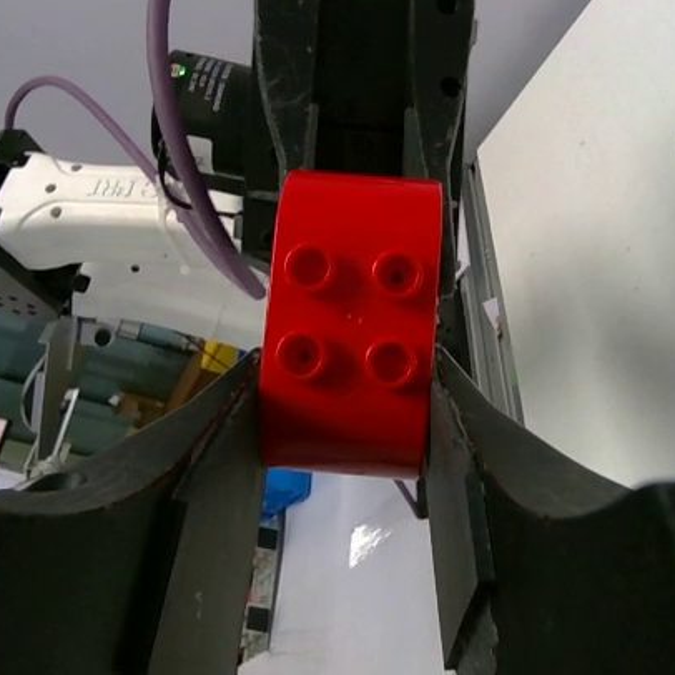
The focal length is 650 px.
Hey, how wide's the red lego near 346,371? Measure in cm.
I'd put it at 3.2 cm.
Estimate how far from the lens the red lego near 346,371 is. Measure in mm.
I'd say 125 mm.
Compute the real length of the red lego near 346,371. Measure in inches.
Roughly 2.3 in at its longest.
